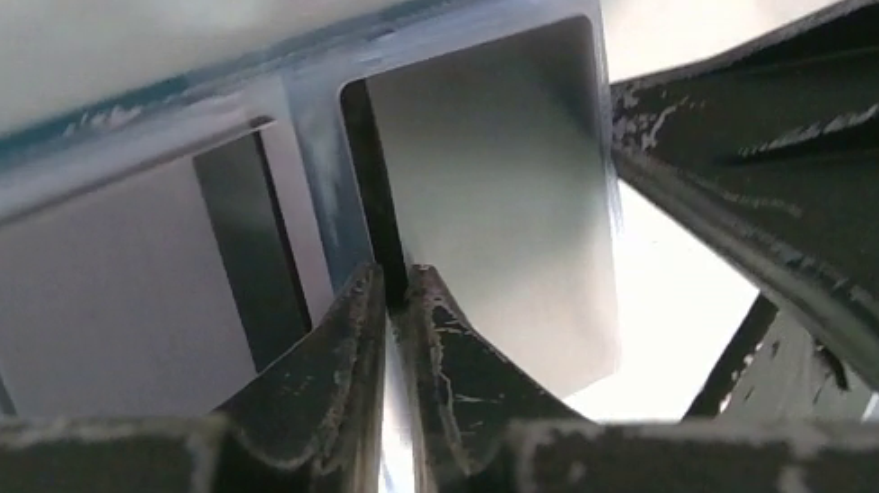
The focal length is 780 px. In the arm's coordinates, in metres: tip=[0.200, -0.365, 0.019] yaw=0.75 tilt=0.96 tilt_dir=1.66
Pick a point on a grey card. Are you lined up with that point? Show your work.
Grey card: at (492, 184)
Where the gripper would land if lowered vertically: (363, 267)
Error right in the image ≈ 0.022 m
Error up in the image ≈ 0.016 m
Image right, in the arm's axes = (cos(yaw), sin(yaw)) = (cos(0.75), sin(0.75)) = (0.732, 0.682)
Image up, in the arm's axes = (-sin(yaw), cos(yaw)) = (-0.682, 0.732)
Move = error right * image right + error up * image up = 0.022 * (0.732, 0.682) + 0.016 * (-0.682, 0.732) = (0.005, 0.027) m
Goal = tip + move = (0.200, -0.365) + (0.005, 0.027) = (0.205, -0.338) m
Distance to move = sqrt(0.005^2 + 0.027^2) = 0.027 m
Lined up (within 0.02 m)? 0.027 >= 0.02, so no
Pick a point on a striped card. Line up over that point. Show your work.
Striped card: at (114, 301)
Where the gripper would land if lowered vertically: (363, 267)
Error right in the image ≈ -0.053 m
Error up in the image ≈ 0.007 m, after correcting for the viewing angle (in raw pixels, the point is below the landing spot)
Image right, in the arm's axes = (cos(yaw), sin(yaw)) = (cos(0.75), sin(0.75)) = (0.732, 0.682)
Image up, in the arm's axes = (-sin(yaw), cos(yaw)) = (-0.682, 0.732)
Move = error right * image right + error up * image up = -0.053 * (0.732, 0.682) + 0.007 * (-0.682, 0.732) = (-0.044, -0.031) m
Goal = tip + move = (0.200, -0.365) + (-0.044, -0.031) = (0.156, -0.396) m
Distance to move = sqrt((-0.044)^2 + (-0.031)^2) = 0.054 m
Lined up already (within 0.02 m)? 0.054 >= 0.02, so no
